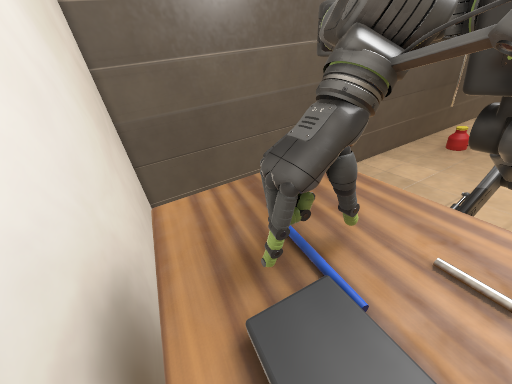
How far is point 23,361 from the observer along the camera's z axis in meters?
0.24

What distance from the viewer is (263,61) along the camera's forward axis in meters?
1.49

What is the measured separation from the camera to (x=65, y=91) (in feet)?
2.20

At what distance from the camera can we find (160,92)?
130.0 centimetres

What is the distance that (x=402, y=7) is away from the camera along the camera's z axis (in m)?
0.17

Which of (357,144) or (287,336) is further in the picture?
(357,144)

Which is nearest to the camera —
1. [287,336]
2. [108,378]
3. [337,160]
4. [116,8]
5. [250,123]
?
[287,336]

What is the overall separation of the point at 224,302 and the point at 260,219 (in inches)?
5.61

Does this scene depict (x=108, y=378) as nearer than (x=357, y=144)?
Yes

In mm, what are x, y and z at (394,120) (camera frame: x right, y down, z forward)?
(1464, -756, 2299)

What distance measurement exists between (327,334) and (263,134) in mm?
1637

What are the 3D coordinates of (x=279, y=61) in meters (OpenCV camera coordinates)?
(0.166, -0.920, 1.533)

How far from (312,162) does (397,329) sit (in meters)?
0.16

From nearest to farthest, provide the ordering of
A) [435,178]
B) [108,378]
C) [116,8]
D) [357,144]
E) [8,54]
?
[108,378] → [8,54] → [116,8] → [435,178] → [357,144]

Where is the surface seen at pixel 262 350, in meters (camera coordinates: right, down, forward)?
(0.005, 0.117, 0.160)

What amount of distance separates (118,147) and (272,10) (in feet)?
4.15

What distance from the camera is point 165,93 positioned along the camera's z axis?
1.31m

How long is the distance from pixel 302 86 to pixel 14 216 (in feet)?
5.80

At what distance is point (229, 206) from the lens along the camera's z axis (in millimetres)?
390

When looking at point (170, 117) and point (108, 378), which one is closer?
point (108, 378)

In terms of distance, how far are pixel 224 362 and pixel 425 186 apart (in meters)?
2.10

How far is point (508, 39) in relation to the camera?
0.393 feet

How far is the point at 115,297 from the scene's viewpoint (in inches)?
19.98
